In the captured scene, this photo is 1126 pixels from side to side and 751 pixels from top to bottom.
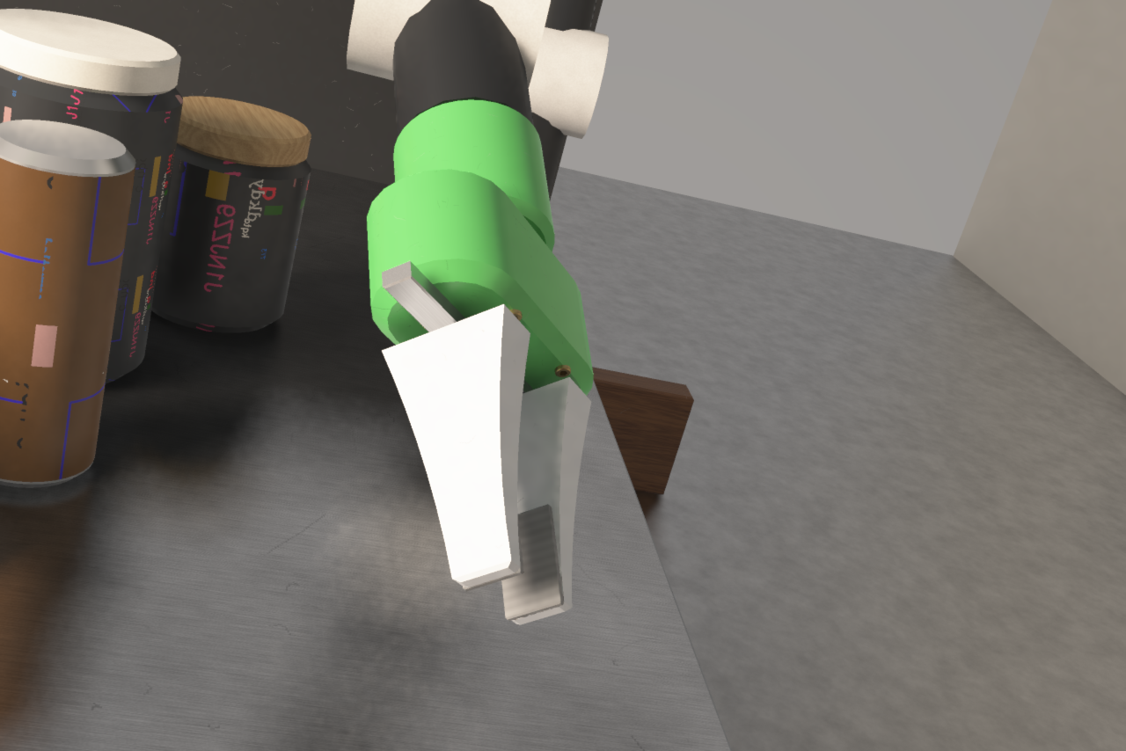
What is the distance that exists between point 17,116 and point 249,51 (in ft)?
1.556

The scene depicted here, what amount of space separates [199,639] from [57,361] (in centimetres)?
12.1

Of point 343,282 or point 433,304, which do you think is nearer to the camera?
point 433,304

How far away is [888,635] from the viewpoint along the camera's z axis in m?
2.357

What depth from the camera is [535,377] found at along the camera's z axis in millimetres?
406

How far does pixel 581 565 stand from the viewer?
565mm

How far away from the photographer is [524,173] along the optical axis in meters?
0.413

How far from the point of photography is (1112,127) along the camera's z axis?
179.22 inches

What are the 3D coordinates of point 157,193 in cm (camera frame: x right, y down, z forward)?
(-17.9, -8.0, 57.9)

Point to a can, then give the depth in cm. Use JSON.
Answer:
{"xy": [57, 293], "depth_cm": 47.6}

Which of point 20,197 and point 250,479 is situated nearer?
point 20,197

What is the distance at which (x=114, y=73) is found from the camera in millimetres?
537

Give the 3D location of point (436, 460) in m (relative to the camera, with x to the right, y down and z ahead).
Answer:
(-0.034, 0.023, 0.355)

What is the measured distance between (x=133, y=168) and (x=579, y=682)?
252mm

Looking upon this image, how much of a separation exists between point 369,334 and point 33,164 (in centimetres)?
30.1

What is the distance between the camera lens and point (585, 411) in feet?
1.330

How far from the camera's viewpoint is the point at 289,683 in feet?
1.447

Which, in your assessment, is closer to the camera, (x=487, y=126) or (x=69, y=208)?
(x=487, y=126)
